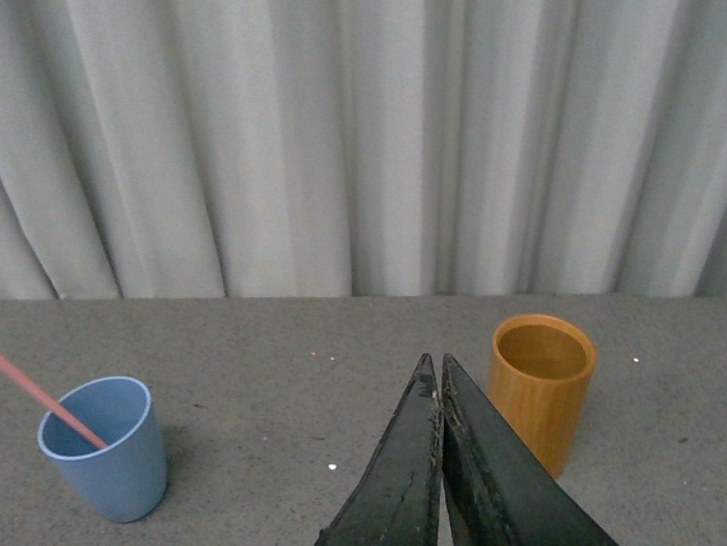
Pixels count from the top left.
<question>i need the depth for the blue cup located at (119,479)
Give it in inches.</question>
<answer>14.8 inches.</answer>
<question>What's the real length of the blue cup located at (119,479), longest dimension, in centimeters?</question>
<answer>11.4 centimeters.</answer>
